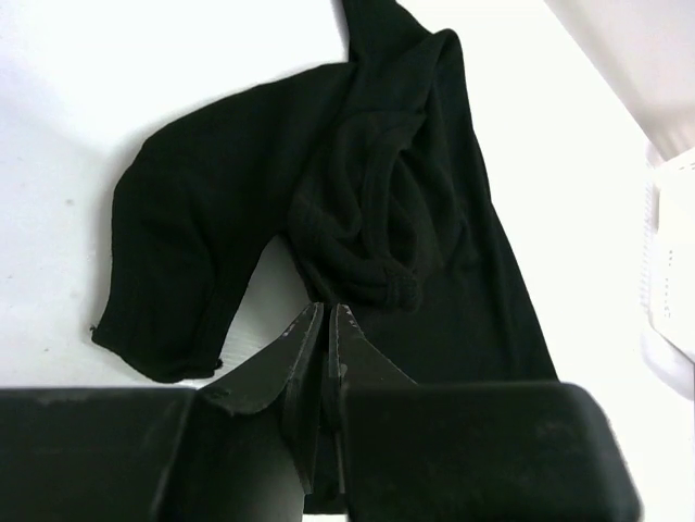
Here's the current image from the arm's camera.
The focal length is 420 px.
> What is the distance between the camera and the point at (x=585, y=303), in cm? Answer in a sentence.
The distance between the lens and the point at (x=585, y=303) is 46.4 centimeters.
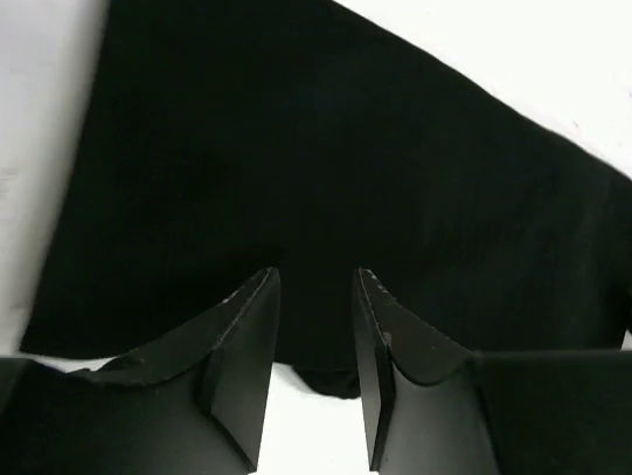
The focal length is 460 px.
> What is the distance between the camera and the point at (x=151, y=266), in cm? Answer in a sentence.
The distance between the lens and the point at (x=151, y=266) is 17.6 centimeters.
